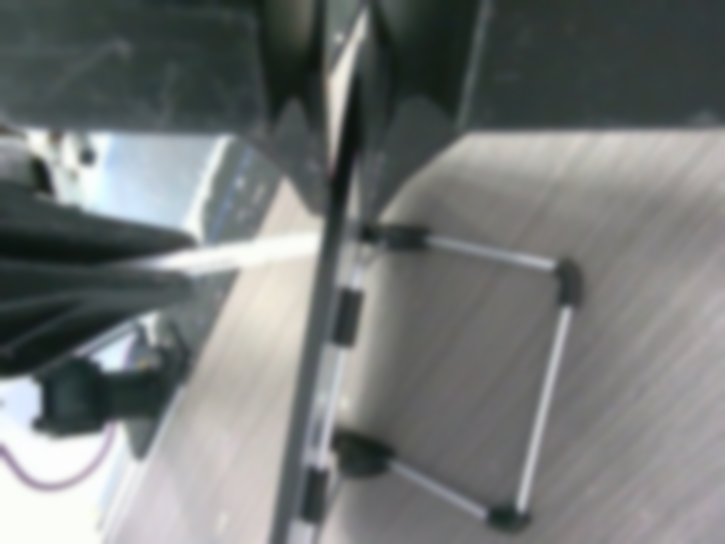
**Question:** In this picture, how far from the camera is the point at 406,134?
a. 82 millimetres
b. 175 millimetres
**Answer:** a

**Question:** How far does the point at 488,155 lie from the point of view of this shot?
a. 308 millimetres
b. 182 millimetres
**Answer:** a

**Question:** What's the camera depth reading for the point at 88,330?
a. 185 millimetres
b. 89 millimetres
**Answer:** a

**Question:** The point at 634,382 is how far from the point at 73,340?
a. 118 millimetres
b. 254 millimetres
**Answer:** b

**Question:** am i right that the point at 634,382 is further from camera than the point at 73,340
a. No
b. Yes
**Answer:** b

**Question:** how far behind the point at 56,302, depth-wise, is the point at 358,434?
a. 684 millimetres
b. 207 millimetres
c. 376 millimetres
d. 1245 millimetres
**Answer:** b

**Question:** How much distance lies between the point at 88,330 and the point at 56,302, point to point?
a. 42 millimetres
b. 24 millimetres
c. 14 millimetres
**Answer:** b

